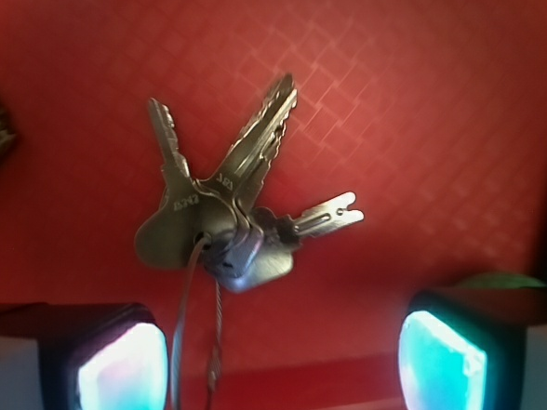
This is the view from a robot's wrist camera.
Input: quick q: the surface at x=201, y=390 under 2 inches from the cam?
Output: nope
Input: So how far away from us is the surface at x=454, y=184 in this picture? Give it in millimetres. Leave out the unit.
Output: 99
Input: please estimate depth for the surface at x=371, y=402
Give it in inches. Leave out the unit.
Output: 3.8
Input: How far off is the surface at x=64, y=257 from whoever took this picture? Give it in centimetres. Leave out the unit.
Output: 10.0
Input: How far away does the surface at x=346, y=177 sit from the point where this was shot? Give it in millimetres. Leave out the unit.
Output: 98
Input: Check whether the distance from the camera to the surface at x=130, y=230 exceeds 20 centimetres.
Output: nope
